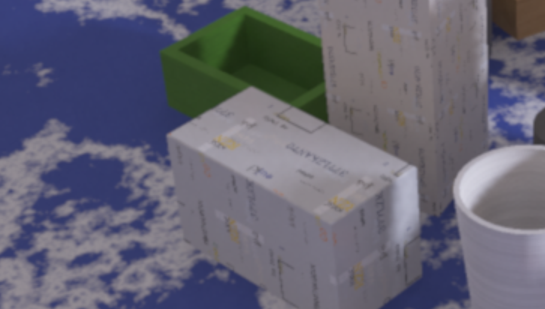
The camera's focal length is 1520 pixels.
### Could you tell me how far apart the surface at column 320, row 159 and the surface at column 65, row 297 really are (inches)? Return JSON.
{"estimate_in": 6.5}

### Could you tell me how far apart the surface at column 508, row 140 and the surface at column 292, row 111 really are (inches)? Return JSON.
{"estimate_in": 6.4}

### Could you tell me how far apart the surface at column 434, row 207 and the surface at column 463, row 279 really are (inches)? Return JSON.
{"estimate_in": 2.4}

### What distance separates the surface at column 463, row 279 from the camera (inches)? Return JSON.
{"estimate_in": 32.7}

### Looking at this photo, what's the depth of the surface at column 434, row 207 (inches)? Return JSON.
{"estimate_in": 34.5}

### Is the distance from the camera to the surface at column 65, row 297 greater than the distance to the surface at column 509, row 75? Return JSON.
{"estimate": false}

### I'd like the distance from the camera to the surface at column 508, row 140. Answer in inches. Return JSON.
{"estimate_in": 36.9}

### Estimate depth: the surface at column 320, row 159. Answer in inches. Return JSON.
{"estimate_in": 31.8}

